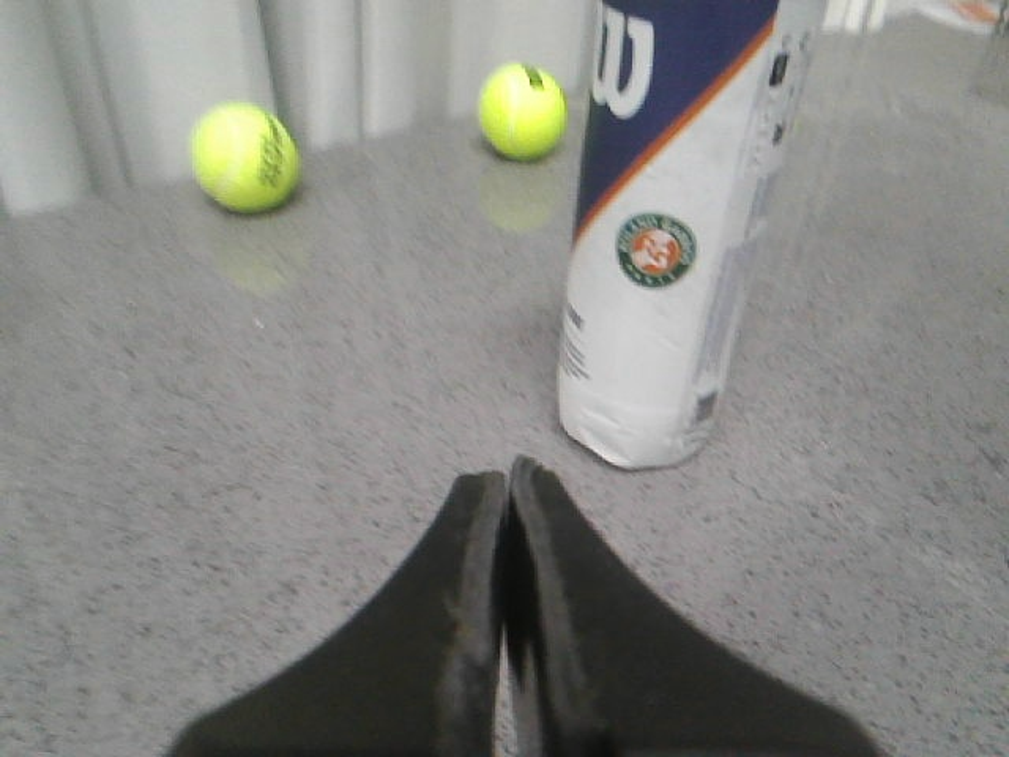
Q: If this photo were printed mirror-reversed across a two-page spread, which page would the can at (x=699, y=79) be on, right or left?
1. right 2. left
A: 2. left
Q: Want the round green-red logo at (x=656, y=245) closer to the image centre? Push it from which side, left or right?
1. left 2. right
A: 2. right
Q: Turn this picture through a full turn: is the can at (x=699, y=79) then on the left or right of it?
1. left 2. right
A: 2. right
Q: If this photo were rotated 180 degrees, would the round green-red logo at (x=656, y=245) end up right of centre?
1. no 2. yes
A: 1. no
